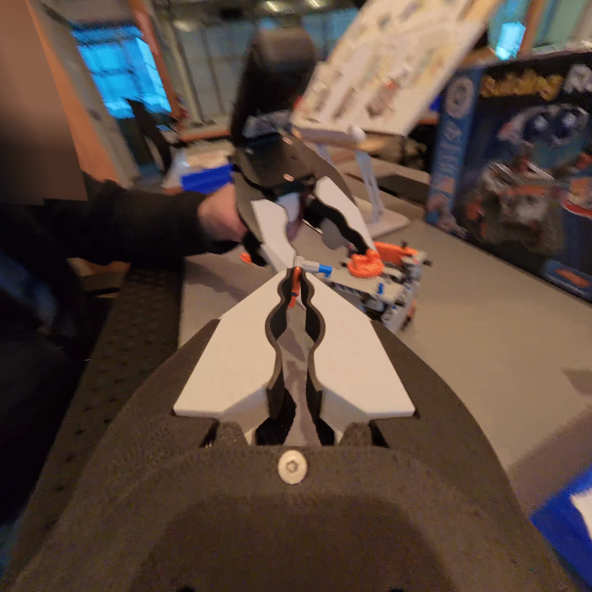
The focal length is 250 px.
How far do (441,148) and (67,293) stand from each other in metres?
0.593

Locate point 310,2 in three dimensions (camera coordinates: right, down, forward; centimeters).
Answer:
(29.1, -584.7, 494.0)

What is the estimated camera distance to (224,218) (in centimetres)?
29.2

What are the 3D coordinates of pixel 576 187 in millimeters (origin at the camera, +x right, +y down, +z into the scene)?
(287, -111, 255)

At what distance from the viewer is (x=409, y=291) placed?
8.55 inches

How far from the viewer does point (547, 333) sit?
0.256 metres

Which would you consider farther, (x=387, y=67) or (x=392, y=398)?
(x=387, y=67)

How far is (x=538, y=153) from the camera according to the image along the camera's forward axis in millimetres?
275

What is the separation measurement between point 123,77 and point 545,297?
6763mm

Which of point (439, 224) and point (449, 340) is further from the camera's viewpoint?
point (439, 224)

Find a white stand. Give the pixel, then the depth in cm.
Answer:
(368,179), 43.2 cm

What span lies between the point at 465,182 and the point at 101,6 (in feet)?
21.904

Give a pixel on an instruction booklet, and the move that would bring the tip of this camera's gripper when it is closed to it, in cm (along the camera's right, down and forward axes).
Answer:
(384, 64), offset (12.7, -31.9, 20.5)

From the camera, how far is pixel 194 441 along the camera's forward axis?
57mm

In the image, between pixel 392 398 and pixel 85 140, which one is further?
pixel 85 140

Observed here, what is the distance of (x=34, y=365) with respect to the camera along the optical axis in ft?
0.911

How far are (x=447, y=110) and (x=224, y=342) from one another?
47.0cm

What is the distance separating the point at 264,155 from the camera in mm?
223

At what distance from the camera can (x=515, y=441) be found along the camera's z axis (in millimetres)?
187
